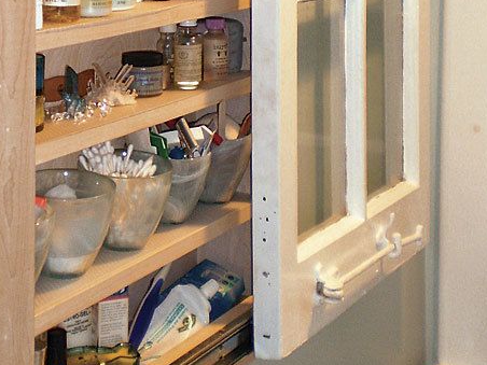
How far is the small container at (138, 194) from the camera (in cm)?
139.9
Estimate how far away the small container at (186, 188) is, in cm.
152.9
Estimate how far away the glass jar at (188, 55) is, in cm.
155.6
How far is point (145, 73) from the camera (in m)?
1.489
